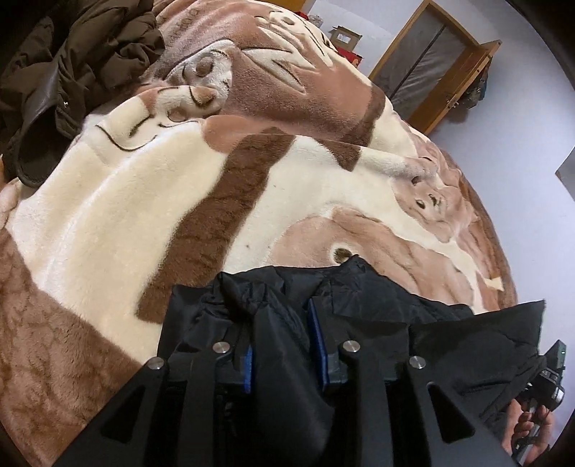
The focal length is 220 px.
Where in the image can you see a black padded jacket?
(377,298)

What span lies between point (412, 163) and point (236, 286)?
489 millimetres

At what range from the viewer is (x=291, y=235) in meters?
0.253

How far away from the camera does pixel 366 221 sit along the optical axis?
0.315m

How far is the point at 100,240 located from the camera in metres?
0.151

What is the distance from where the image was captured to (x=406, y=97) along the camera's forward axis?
2048 mm

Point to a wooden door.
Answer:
(460, 82)

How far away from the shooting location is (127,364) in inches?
4.81

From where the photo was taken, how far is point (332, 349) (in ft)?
0.250

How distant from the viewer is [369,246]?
0.291 m

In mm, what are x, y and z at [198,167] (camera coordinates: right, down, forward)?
(-105, -97, 245)

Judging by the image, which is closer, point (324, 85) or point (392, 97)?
point (324, 85)

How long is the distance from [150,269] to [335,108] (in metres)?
0.412

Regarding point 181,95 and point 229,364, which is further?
point 181,95

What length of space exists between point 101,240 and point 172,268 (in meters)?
0.077

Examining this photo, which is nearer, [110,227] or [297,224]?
[110,227]

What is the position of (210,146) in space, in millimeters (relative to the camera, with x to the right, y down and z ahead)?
(-100, -135, 267)

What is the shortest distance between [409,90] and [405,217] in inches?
111.71

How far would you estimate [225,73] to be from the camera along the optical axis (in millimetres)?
273

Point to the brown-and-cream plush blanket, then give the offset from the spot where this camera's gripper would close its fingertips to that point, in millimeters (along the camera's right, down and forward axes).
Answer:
(144, 216), offset (-141, -65, 59)

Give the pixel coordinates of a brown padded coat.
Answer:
(72, 72)
